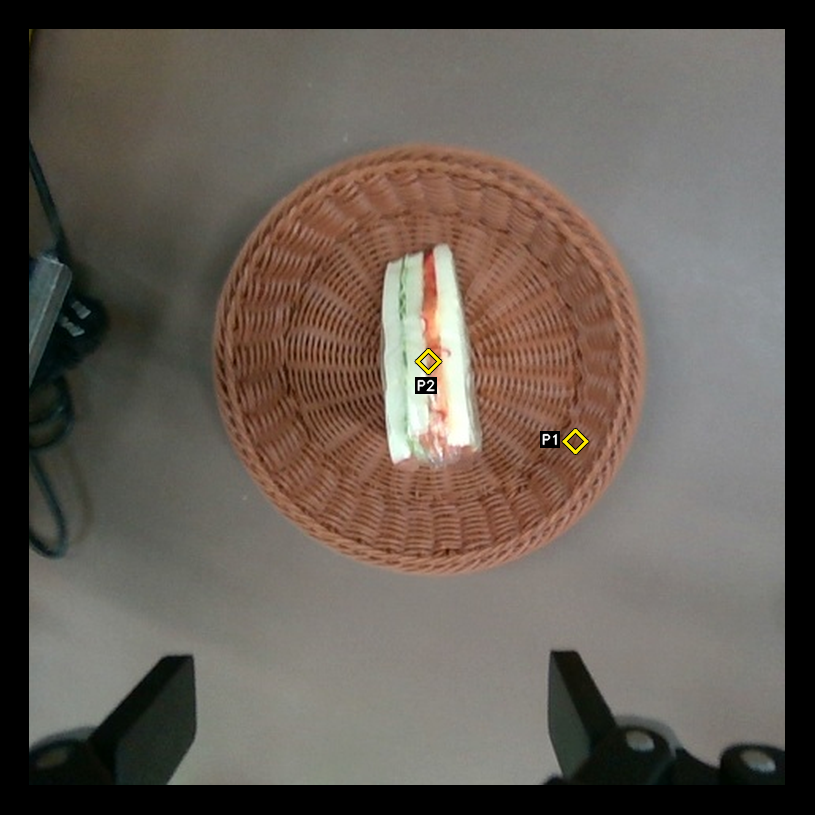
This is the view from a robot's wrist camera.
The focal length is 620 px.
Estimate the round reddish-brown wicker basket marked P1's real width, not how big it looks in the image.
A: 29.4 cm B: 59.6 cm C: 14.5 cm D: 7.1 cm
A

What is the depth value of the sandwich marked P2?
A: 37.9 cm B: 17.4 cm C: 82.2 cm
A

